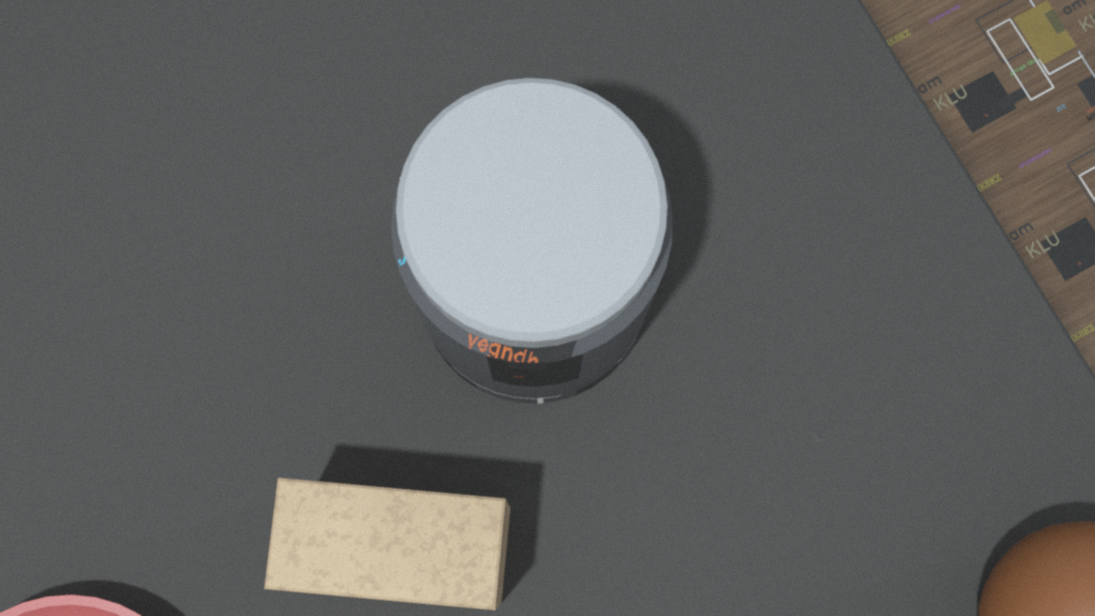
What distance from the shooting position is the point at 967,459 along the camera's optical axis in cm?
49.8

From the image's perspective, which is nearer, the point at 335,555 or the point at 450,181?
the point at 450,181

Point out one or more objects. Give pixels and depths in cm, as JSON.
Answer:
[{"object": "jar", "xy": [532, 237], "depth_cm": 38.0}]

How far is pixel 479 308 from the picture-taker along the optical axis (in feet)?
1.24

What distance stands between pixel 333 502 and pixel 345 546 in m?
0.01

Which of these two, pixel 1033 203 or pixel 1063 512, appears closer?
pixel 1063 512

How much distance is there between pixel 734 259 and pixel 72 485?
0.793 feet

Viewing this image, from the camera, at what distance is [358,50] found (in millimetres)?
523

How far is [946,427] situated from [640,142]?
18.2 centimetres

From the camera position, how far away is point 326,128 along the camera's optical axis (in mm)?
518

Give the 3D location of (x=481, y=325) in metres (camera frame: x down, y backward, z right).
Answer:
(0.005, -0.377, -0.017)

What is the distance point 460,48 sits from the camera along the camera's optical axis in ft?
1.72

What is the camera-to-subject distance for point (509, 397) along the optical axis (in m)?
0.48

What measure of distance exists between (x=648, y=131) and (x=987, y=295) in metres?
0.13

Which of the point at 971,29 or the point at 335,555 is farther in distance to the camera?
the point at 971,29

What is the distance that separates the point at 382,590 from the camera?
1.380 ft

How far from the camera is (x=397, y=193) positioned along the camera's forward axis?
38.4 centimetres

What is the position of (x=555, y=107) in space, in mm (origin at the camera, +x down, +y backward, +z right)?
(-54, -387, 2)
